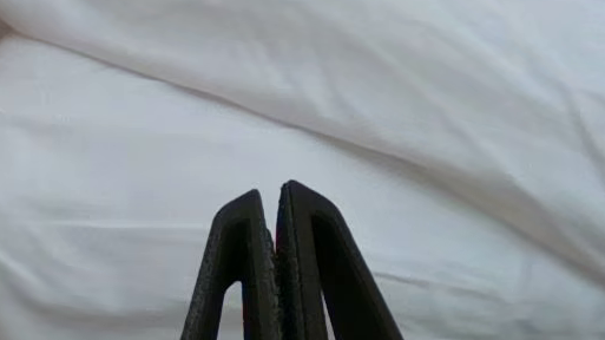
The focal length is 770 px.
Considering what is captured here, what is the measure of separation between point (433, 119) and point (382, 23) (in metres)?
0.074

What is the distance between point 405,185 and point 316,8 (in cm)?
13.2

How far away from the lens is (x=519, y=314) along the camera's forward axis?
42.7cm

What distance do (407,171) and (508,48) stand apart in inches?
3.43

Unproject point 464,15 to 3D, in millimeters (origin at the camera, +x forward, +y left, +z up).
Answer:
(477, -93, 89)

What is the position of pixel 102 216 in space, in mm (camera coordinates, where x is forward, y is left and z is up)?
(437, 117, -27)

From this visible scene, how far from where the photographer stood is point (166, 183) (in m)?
0.451

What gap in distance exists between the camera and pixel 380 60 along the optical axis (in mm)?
474

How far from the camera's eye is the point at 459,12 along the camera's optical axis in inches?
18.87

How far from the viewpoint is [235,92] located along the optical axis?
50.5 centimetres

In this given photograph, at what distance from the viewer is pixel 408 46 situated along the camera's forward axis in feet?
1.547

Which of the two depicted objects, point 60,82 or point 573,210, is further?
point 60,82

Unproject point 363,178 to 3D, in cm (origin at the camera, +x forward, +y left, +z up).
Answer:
(45.8, -3.5, -0.6)

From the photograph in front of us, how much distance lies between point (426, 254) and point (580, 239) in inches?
3.08

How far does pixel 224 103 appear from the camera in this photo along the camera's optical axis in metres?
0.513

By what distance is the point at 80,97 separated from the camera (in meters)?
0.514

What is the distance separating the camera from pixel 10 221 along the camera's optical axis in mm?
430

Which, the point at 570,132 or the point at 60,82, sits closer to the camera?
the point at 570,132

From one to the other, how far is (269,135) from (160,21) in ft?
0.463

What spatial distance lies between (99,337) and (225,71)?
0.634ft

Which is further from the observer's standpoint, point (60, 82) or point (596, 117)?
point (60, 82)
